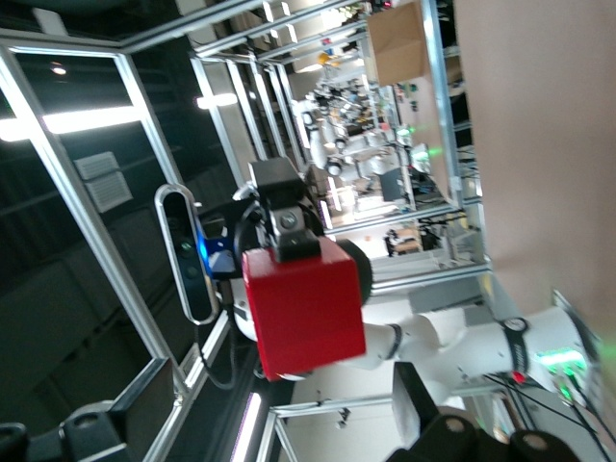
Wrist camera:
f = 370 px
Input: How far in front of the end effector tip, along its axis, is the red block at (304, 302)? Reply in plain English.
Output: 1.1 cm forward.
Input: Is the arm lined up on the red block at (304, 302), give or take 1.2 cm?
Output: no
